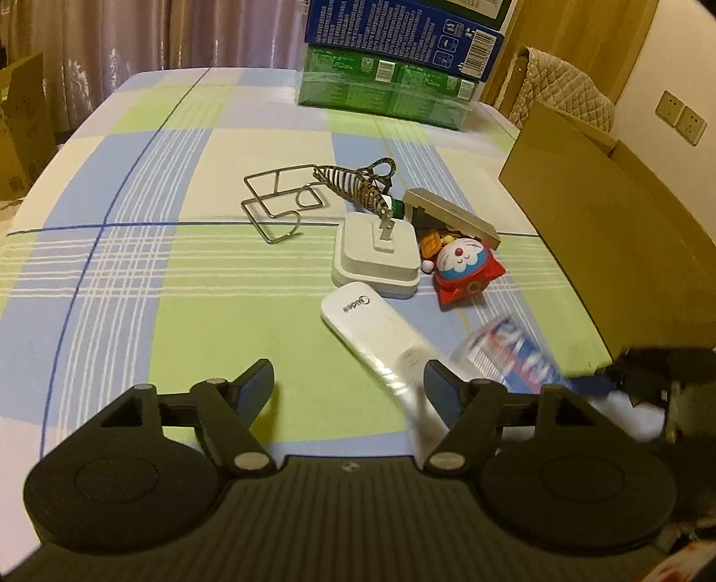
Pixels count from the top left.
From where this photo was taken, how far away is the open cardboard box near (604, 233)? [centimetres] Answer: approximately 25.3 cm
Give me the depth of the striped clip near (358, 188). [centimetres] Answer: approximately 28.4 cm
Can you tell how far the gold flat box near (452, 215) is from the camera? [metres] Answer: approximately 0.250 m
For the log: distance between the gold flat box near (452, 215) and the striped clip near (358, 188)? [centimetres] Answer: approximately 8.6 cm
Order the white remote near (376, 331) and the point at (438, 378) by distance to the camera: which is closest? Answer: the point at (438, 378)
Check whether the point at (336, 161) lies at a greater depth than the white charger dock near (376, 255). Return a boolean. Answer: true
